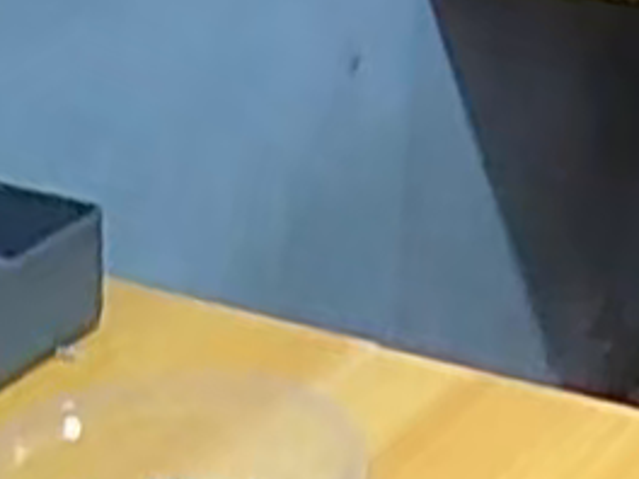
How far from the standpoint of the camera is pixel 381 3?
1143mm

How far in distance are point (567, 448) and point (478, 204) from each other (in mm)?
622

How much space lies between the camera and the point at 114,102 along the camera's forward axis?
1.007 meters

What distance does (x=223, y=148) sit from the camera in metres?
1.074

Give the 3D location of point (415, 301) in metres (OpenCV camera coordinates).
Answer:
(0.066, 0.042, 1.196)

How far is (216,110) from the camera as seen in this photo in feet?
3.487

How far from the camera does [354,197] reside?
1149 millimetres

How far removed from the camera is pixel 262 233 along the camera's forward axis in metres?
1.106

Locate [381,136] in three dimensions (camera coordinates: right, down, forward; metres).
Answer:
(0.041, -0.068, 1.156)

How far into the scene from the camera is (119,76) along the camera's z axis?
3.300ft

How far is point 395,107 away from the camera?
3.813 ft

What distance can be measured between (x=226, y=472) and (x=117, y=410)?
0.041 m

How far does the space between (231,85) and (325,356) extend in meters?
0.384

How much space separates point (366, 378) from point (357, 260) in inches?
18.19

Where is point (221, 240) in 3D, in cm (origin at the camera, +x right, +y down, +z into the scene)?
(-6.0, 0.1, 108.8)

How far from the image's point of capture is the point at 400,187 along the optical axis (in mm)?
1173
